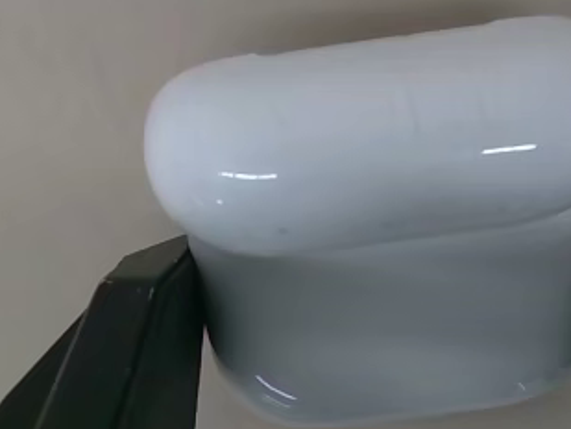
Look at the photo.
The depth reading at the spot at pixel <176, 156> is 0.075 m.
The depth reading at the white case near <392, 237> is 0.078 m.
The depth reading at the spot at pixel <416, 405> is 0.091 m.
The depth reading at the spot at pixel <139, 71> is 0.094 m.
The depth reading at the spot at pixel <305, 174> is 0.073 m.
